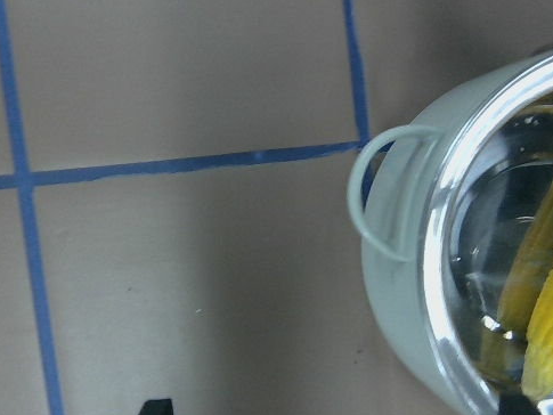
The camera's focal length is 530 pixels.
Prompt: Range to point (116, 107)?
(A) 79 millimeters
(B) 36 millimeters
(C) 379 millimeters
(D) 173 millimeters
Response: C

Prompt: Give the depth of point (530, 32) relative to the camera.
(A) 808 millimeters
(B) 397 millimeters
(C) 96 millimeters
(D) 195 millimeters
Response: B

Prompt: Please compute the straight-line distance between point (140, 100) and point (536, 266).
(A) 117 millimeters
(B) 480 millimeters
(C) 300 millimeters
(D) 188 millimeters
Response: C

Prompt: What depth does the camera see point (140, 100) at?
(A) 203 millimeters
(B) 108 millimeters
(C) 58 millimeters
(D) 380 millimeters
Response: D

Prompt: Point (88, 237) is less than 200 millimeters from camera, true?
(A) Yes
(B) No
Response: B

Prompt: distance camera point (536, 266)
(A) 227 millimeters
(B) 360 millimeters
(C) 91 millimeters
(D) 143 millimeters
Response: B

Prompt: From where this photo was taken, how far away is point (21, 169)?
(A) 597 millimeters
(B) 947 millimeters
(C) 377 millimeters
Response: C

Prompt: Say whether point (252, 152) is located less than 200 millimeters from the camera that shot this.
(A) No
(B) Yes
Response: A

